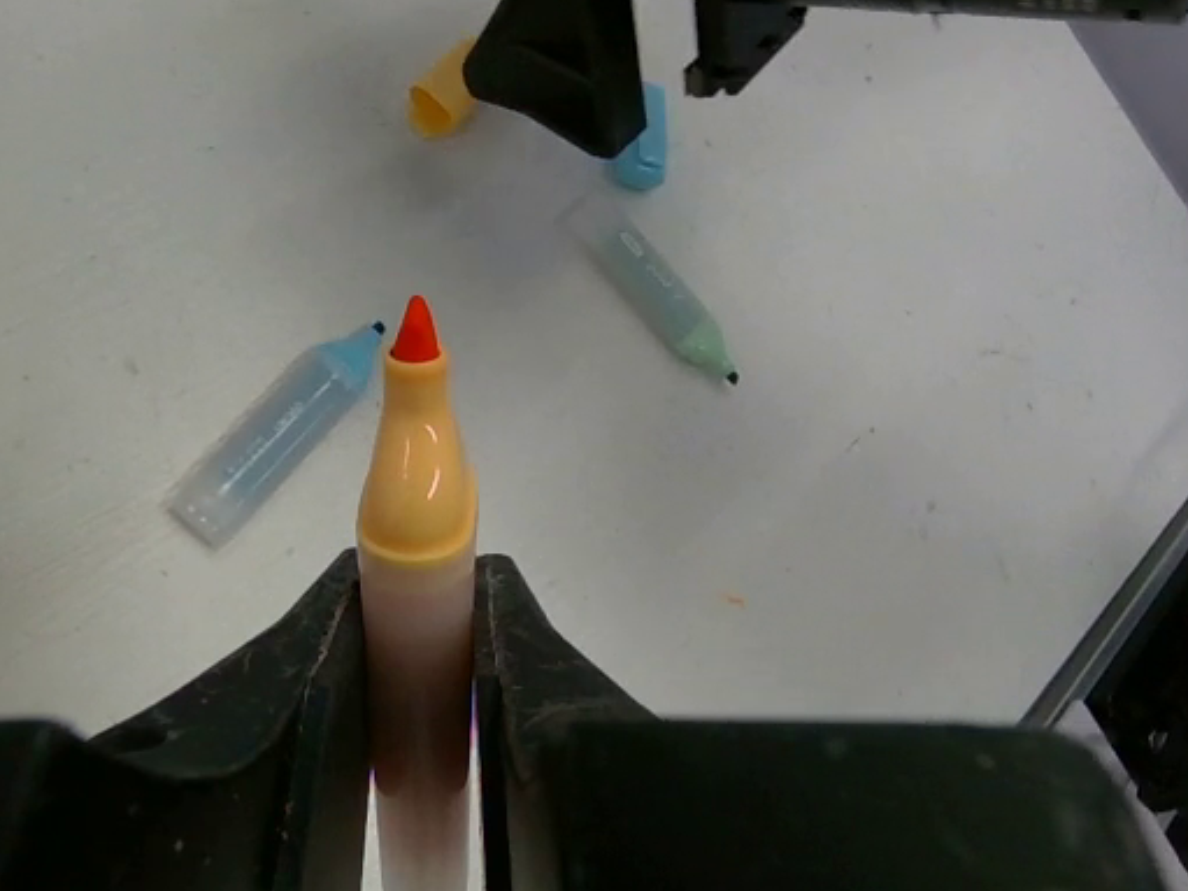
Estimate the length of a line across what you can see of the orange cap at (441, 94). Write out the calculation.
Actual size ≈ 3.1 cm
Endpoints: (441, 56), (441, 136)
Size in the image = 136 - 56 = 80 px
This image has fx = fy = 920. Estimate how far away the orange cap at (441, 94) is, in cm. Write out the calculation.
Depth = focal length × actual size / size in the image = 920 × 3.1 / 80 = 35.6 cm
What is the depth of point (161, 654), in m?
0.301
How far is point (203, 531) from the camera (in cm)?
31.1
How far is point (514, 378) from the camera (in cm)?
37.1
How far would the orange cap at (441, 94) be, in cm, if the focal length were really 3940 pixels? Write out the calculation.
Depth = focal length × actual size / size in the image = 3940 × 3.1 / 80 = 152.7 cm
